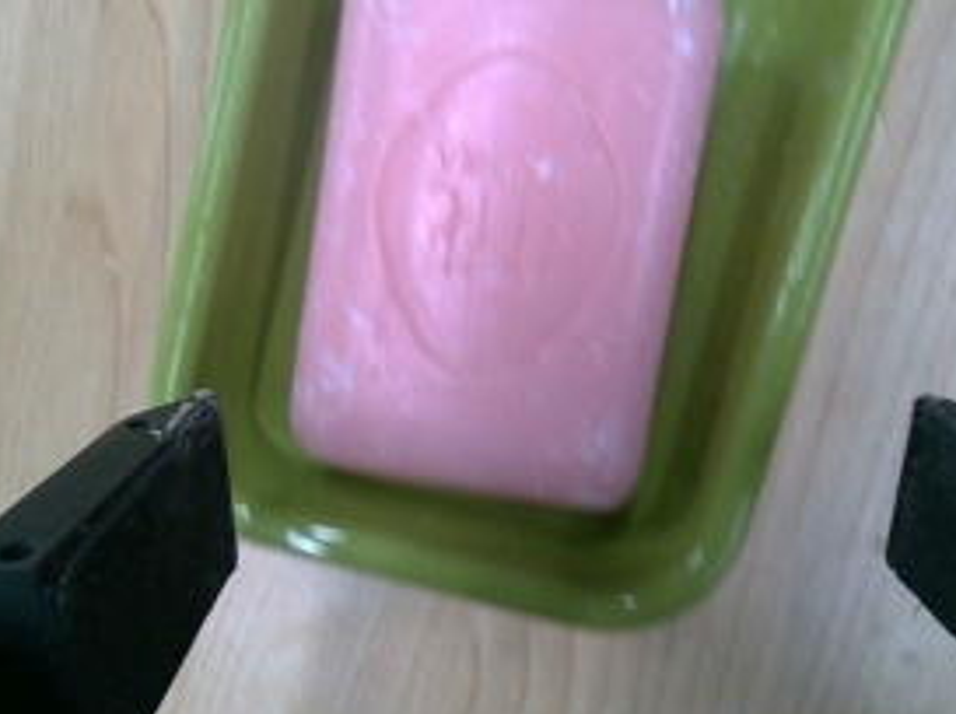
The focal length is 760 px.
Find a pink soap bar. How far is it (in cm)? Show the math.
Pixel: (523, 106)
Edge pixels: (320, 211), (677, 259)
Size in pixels = sqrt((677 - 320)^2 + (259 - 211)^2) = 360 px
Actual size: about 4.8 cm
Distance = focal length * actual size / size in pixels = 760 * 4.8 / 360 = 10.1 cm
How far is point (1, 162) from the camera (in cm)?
14.7
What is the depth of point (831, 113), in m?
0.10
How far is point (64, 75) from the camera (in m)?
0.14
